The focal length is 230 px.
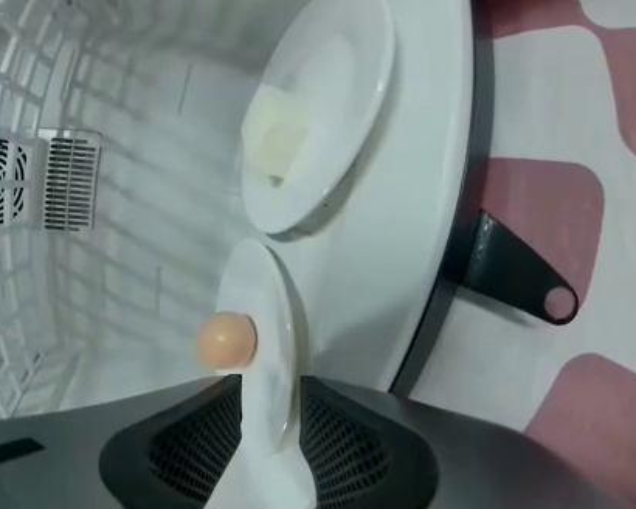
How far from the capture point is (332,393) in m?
0.08

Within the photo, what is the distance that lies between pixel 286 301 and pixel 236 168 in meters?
0.17

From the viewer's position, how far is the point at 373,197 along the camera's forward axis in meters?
0.09

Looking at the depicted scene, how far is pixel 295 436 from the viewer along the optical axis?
10.9 cm

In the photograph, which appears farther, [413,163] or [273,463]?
[273,463]

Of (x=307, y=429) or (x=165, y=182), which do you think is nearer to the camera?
(x=307, y=429)

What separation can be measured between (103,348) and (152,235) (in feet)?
0.47

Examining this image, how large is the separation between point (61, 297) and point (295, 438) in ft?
0.85

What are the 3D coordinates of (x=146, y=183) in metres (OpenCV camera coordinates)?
(-0.160, -0.070, 0.182)

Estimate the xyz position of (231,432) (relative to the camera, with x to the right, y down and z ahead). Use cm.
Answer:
(-3.5, 7.9, 8.3)

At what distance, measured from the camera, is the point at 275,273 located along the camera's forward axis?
0.446 ft

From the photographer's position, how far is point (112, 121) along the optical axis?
15.0 cm

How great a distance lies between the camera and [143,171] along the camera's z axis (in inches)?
7.00

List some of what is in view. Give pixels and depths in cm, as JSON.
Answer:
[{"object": "egg plate", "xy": [266, 318], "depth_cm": 14.3}]

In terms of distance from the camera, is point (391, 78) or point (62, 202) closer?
point (391, 78)

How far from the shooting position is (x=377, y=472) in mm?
51

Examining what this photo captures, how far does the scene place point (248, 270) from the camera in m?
0.17

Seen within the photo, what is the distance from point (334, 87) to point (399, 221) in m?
0.07
